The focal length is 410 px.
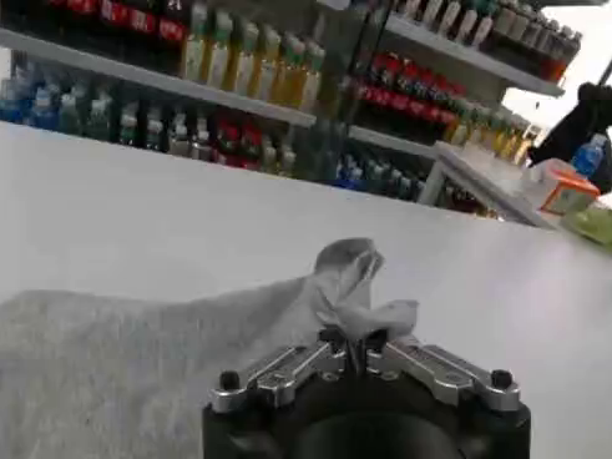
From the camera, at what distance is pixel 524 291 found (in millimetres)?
534

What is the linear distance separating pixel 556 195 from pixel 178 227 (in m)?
0.946

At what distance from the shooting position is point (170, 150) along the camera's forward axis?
1.274 m

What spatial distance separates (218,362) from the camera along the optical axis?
26.1 centimetres

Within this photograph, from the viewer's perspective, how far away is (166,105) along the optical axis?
1.398 m

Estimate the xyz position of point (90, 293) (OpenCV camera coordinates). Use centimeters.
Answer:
(-15.2, 4.5, 29.7)

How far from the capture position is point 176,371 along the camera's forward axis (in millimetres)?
253

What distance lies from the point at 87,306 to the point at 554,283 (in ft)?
1.980

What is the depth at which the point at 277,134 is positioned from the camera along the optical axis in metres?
1.508

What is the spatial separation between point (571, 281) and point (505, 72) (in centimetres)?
116.5

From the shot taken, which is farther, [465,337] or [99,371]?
[465,337]

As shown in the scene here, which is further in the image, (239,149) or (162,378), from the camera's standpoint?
(239,149)

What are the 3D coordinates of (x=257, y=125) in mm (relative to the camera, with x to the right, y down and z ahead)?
(-166, -357, 1428)

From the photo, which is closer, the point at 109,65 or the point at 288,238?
the point at 288,238

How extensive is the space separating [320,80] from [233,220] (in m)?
0.989

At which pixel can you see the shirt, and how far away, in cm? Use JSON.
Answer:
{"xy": [115, 362], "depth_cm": 24.9}

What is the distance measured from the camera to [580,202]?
1.003 meters

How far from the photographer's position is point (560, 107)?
204.2 cm
